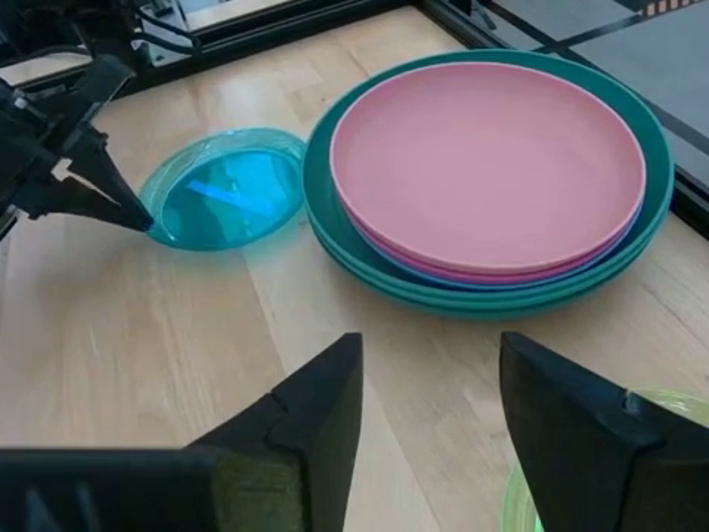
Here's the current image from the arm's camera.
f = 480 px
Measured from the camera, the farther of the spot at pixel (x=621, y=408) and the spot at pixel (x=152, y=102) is the spot at pixel (x=152, y=102).
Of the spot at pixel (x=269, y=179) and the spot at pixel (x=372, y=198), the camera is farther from the spot at pixel (x=269, y=179).
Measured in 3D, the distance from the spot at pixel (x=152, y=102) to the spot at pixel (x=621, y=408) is 59.3 centimeters.
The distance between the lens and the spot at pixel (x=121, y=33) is 54.6 centimeters.
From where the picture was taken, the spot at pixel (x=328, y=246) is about 30.6 centimeters away.
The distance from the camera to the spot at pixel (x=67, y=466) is 3.6 centimeters.
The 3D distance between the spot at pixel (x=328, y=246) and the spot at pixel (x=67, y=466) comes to 27.1 centimeters.
